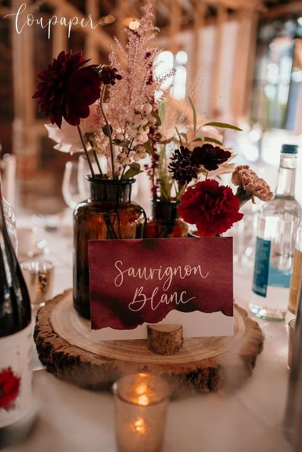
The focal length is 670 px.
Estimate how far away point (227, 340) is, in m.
0.73
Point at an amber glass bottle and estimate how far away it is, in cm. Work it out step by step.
Pixel: (101, 227)
Opposite edges: (74, 307), (122, 180)
Span in the image = sqrt((122 - 74)^2 + (307 - 180)^2) = 136 px
Physical span ≈ 15.0 cm
Distance from the camera = focal length * physical span / span in the image = 670 * 15.0 / 136 = 73.9 cm
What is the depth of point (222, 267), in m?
0.72
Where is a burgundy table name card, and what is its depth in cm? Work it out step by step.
Pixel: (161, 285)
Opposite edges: (90, 288), (231, 284)
Span in the image = sqrt((231 - 90)^2 + (288 - 284)^2) = 141 px
Physical span ≈ 15.0 cm
Distance from the camera = focal length * physical span / span in the image = 670 * 15.0 / 141 = 71.3 cm
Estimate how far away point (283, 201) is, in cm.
82.9
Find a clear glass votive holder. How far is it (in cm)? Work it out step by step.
Pixel: (290, 341)
Opposite edges: (289, 369), (293, 318)
Span in the image = sqrt((293 - 289)^2 + (369 - 318)^2) = 51 px
Physical span ≈ 5.4 cm
Distance from the camera = focal length * physical span / span in the image = 670 * 5.4 / 51 = 70.9 cm
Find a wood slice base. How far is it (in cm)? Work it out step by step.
Pixel: (135, 354)
Opposite edges: (35, 344), (253, 363)
Span in the image = sqrt((253 - 35)^2 + (363 - 344)^2) = 219 px
Physical span ≈ 22.6 cm
Distance from the camera = focal length * physical span / span in the image = 670 * 22.6 / 219 = 69.1 cm
